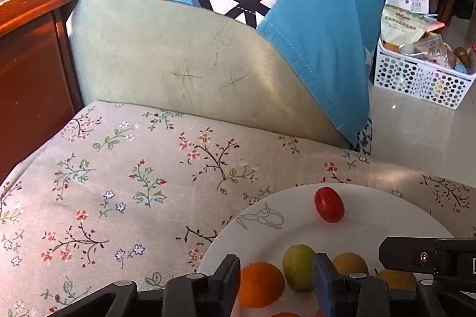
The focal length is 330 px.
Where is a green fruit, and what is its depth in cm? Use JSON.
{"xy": [299, 267], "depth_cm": 20.0}
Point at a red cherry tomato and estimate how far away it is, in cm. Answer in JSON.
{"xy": [328, 204], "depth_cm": 24.1}
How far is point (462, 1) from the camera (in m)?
1.804
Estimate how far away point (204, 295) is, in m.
0.105
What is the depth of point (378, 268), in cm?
22.4
